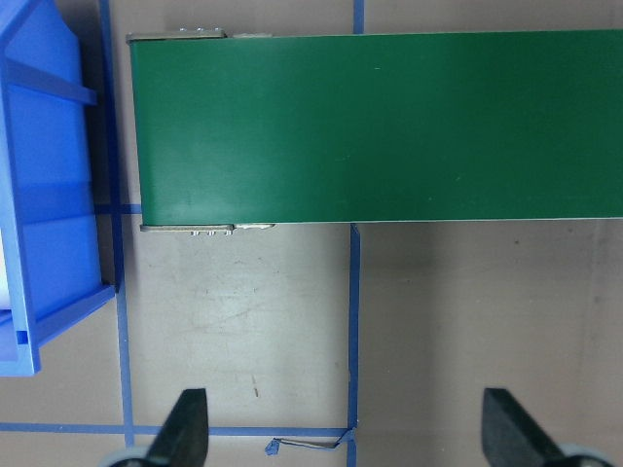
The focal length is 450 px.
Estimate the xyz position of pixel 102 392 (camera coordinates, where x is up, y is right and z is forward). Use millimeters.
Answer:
(-168, -225, 480)

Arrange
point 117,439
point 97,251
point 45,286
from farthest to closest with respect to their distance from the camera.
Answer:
point 117,439 → point 97,251 → point 45,286

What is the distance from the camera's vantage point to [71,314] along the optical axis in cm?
38.6

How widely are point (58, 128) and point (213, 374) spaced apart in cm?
27.8

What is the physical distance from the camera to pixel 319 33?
1.390 feet

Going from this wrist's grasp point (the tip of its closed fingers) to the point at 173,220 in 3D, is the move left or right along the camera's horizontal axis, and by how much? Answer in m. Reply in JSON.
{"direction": "left", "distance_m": 0.131}

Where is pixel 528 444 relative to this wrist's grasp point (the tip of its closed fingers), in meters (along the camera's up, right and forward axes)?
(0.004, 0.042, -0.045)

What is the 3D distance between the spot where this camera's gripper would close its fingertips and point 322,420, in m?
0.349

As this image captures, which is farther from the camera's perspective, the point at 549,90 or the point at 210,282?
the point at 210,282

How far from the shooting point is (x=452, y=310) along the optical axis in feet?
1.513

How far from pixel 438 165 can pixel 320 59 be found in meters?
0.129

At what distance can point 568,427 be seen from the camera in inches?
18.79

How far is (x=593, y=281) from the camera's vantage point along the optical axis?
1.490 ft

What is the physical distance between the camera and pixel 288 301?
1.518 ft

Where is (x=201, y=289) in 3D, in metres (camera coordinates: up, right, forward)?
(-0.055, -0.115, 0.463)

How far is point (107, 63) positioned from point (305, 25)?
0.192 metres

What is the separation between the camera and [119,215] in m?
0.452

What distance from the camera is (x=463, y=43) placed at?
361 millimetres

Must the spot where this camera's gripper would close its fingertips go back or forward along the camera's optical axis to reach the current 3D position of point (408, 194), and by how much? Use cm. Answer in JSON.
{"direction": "forward", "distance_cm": 21.7}

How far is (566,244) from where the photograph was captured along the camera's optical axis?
1.474 feet

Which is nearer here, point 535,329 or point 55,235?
point 55,235

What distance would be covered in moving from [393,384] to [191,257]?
0.248 meters

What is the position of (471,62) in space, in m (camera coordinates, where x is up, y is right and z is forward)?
(0.139, 0.127, 0.364)

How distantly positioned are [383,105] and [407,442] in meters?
0.349

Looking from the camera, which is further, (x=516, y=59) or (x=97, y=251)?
(x=97, y=251)

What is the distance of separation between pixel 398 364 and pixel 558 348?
0.165m

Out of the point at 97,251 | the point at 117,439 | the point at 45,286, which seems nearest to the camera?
the point at 45,286
